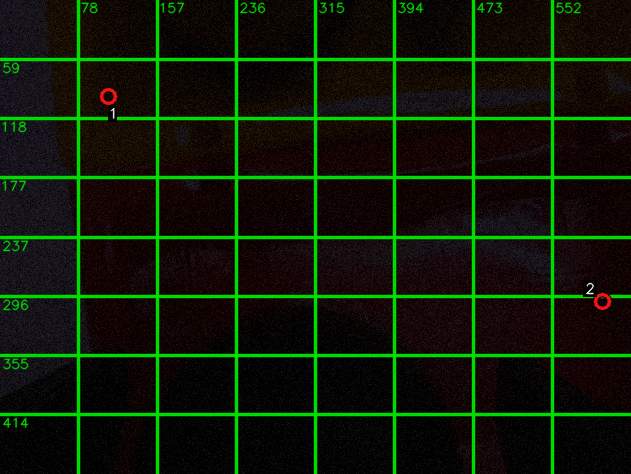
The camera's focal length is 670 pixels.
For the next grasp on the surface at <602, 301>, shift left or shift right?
Easy: right.
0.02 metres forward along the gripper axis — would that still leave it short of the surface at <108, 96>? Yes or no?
Yes.
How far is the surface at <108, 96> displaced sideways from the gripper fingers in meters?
From here, 0.049 metres to the left.
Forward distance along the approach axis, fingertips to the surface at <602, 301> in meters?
Close to 0.062 metres.
